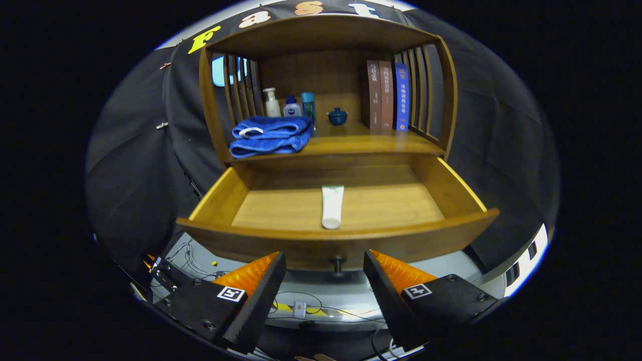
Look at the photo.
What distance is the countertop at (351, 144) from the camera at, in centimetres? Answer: 35.7 centimetres, roughly.
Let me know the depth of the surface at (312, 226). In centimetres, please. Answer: Estimated at 32.2 centimetres.
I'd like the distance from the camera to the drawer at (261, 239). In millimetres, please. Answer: Close to 171 millimetres.
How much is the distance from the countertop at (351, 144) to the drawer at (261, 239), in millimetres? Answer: I'd say 291 millimetres.
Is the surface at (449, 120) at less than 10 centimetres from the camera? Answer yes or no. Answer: No.
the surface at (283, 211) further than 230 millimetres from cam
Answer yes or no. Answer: Yes.
